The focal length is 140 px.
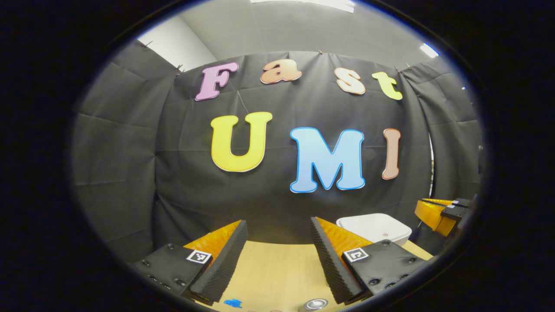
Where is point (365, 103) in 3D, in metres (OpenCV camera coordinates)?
(0.487, -0.367, 0.602)

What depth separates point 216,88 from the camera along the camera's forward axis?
27.93 inches

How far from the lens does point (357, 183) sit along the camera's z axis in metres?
0.594

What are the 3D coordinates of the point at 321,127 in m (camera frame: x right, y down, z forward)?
(0.205, -0.184, 0.624)

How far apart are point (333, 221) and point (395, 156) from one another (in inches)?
20.75

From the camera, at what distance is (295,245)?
653 millimetres

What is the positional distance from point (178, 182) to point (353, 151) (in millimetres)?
991

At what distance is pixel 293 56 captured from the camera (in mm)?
676

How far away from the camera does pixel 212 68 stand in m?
0.709

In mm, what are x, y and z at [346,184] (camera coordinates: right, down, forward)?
(326, 127, 596)

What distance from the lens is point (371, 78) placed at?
1.971ft

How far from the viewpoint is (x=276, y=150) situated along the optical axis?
0.650 m

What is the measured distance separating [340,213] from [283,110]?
650 millimetres

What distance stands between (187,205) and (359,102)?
3.957 ft

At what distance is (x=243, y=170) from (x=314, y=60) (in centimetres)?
88.3

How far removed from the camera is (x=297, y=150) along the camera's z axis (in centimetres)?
64.1

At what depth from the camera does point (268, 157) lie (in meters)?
0.651

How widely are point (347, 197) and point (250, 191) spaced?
0.474 metres
